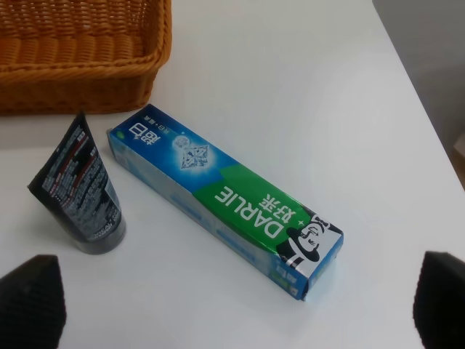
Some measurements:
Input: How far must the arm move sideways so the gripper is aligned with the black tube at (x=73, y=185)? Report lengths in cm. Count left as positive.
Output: 11.5
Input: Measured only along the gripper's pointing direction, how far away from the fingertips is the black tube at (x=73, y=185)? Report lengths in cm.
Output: 20.5
